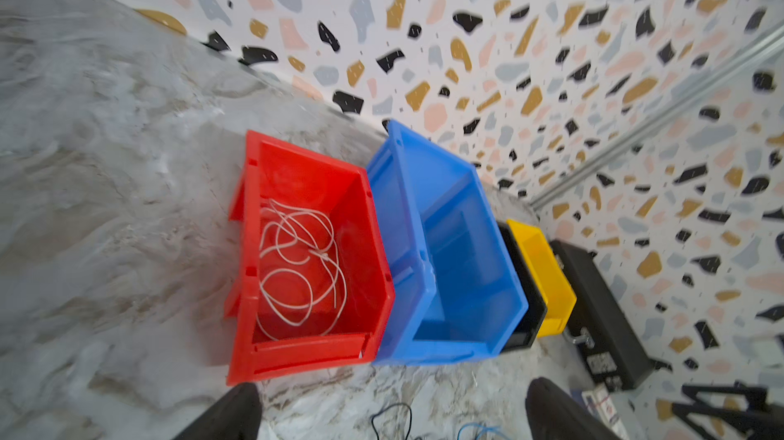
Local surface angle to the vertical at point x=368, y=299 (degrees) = 2
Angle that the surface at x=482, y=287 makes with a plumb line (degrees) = 0
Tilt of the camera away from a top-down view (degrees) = 52
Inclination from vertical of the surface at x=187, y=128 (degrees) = 90
